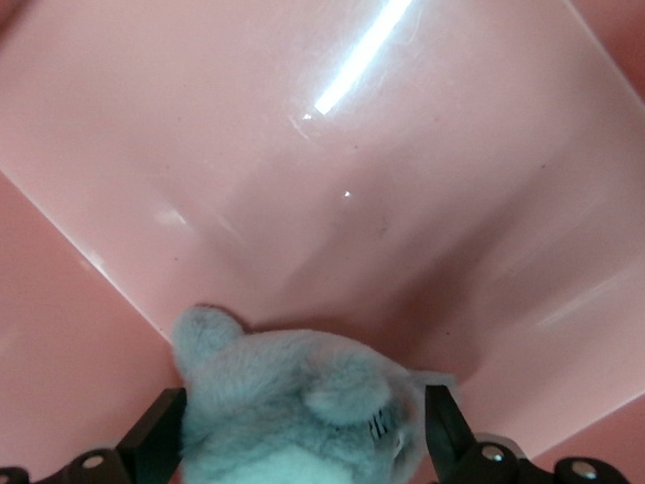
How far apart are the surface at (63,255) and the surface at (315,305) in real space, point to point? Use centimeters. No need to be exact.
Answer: approx 12 centimeters
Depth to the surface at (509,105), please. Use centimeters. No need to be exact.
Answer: About 16 centimeters.
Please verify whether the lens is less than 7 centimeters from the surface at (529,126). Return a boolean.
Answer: false
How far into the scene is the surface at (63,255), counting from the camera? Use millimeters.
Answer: It's roughly 194 millimeters from the lens.
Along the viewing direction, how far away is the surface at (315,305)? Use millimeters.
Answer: Roughly 191 millimeters.
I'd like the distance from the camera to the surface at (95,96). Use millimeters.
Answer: Roughly 180 millimeters from the viewpoint.
